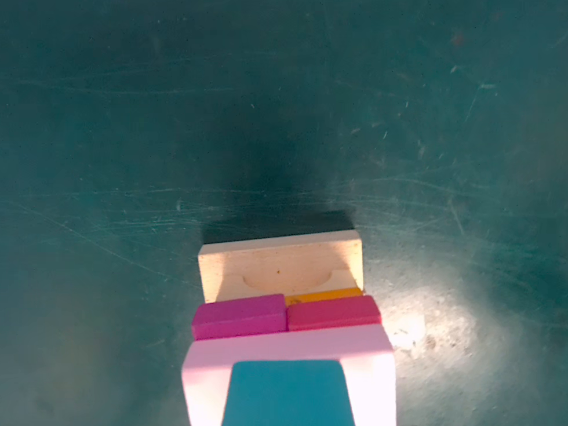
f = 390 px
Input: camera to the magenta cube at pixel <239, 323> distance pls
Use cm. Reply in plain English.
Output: In camera coordinates, the magenta cube at pixel <239, 323> has a depth of 12 centimetres.
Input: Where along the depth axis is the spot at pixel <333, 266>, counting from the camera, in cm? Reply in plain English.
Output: The spot at pixel <333, 266> lies at roughly 18 centimetres from the camera.
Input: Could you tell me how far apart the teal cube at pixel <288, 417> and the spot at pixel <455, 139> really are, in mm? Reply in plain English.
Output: The teal cube at pixel <288, 417> and the spot at pixel <455, 139> are 140 millimetres apart.
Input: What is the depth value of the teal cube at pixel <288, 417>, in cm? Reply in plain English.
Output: The range from the camera to the teal cube at pixel <288, 417> is 9 centimetres.
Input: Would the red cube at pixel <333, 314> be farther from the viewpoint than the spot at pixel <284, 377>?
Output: Yes
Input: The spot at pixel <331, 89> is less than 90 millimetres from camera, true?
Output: No
